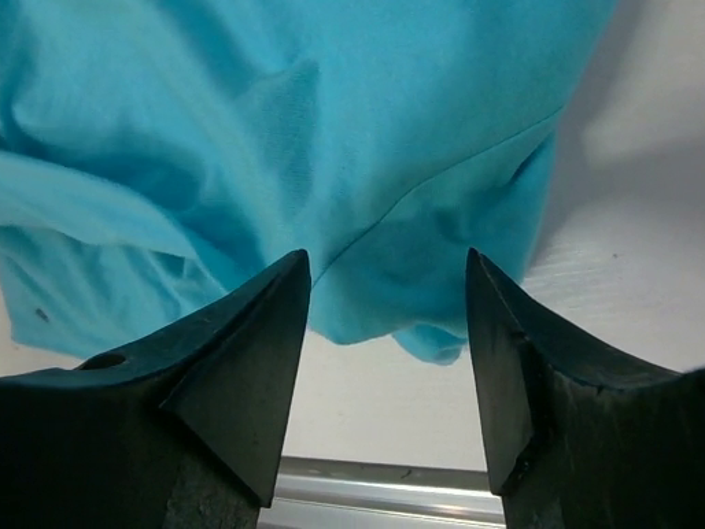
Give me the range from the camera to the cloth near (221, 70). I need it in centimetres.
17.1 cm.
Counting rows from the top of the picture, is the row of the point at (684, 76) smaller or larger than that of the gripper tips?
Smaller.
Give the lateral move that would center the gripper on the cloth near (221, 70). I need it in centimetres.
Left 5.4 cm.
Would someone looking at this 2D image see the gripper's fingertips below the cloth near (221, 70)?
Yes.
